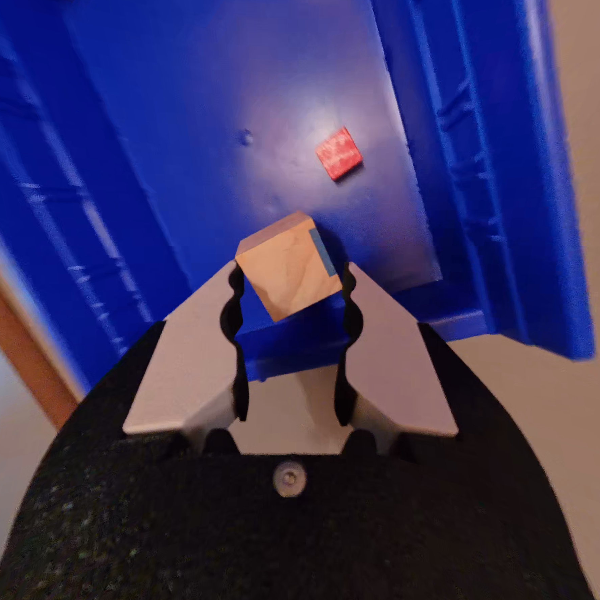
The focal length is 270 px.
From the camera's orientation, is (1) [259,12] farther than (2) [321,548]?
Yes

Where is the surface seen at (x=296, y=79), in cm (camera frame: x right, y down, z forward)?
(-0.3, -13.3, 16.0)

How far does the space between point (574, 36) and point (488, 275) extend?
129mm

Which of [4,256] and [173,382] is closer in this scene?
[173,382]

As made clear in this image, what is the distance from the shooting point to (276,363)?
0.570 ft

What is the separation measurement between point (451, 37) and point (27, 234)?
20.1cm

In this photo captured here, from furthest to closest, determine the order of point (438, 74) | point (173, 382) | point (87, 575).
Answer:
point (438, 74), point (173, 382), point (87, 575)

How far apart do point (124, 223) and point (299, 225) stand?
134 mm

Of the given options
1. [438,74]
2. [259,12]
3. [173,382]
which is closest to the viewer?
[173,382]

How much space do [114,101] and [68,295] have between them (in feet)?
0.48

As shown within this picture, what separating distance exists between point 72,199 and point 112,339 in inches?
3.41

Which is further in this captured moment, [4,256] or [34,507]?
[4,256]

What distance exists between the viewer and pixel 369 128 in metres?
0.16

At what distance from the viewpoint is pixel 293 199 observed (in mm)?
184

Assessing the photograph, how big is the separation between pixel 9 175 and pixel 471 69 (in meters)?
0.21

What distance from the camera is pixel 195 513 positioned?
0.05 m

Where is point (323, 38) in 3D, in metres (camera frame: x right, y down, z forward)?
(0.013, -0.149, 0.150)

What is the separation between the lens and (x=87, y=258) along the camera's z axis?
15.5 cm

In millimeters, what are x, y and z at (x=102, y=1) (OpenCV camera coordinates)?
(-128, -193, 165)

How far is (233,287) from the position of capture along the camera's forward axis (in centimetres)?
11.5

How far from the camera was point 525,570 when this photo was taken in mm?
43

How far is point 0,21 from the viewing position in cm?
13.7

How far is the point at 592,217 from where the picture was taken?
15.6 cm
